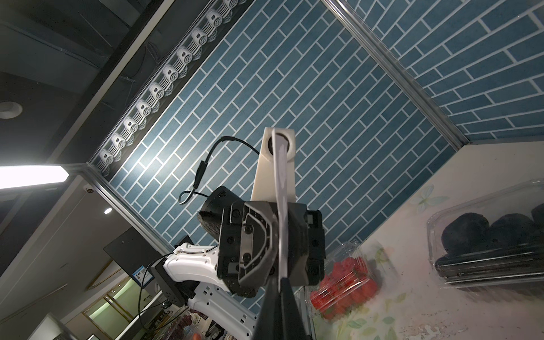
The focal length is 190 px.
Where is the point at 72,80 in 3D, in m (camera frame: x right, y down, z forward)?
(-1.895, -0.835, 1.793)

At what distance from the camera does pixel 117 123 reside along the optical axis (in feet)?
2.342

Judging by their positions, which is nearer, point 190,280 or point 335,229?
point 190,280

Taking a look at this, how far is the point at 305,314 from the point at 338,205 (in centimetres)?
36.0

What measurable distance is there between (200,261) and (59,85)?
8.054ft

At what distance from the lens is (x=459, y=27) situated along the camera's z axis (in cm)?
43.8

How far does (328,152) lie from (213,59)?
51.7 cm

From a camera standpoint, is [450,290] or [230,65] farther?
[230,65]

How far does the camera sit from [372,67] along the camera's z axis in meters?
0.666

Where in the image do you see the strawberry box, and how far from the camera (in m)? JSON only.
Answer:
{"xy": [344, 280], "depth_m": 0.518}

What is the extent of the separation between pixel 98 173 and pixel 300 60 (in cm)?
85.5

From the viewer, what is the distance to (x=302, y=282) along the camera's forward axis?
0.167 meters

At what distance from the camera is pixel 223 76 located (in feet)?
2.244

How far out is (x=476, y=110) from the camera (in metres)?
0.551

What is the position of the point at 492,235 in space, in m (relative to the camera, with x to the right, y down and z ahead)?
(0.361, 0.090, 0.315)

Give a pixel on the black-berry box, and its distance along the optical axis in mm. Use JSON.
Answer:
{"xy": [485, 235], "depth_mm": 325}

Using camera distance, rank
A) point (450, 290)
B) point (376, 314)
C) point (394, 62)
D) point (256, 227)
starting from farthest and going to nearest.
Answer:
1. point (394, 62)
2. point (376, 314)
3. point (450, 290)
4. point (256, 227)

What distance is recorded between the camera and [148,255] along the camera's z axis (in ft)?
2.628

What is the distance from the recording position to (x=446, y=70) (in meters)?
0.535
